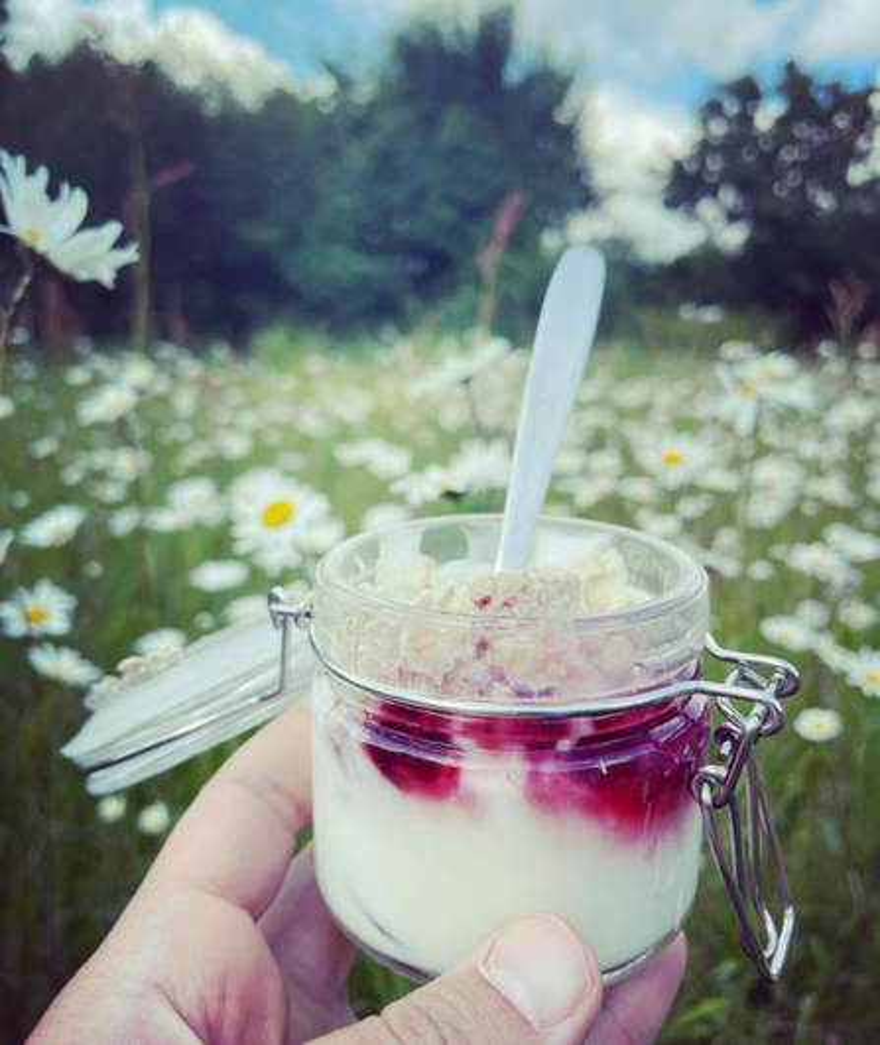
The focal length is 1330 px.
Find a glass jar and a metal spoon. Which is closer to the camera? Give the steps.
Glass jar: pixel (489, 740), depth ≈ 23.3 cm
Metal spoon: pixel (550, 392), depth ≈ 28.5 cm
Compare the depths: 23.3 < 28.5
Closer to the camera: glass jar
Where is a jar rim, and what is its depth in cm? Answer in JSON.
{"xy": [627, 614], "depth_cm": 23.3}
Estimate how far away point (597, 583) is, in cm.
26.7
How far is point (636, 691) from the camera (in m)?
0.237
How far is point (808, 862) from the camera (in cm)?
35.6
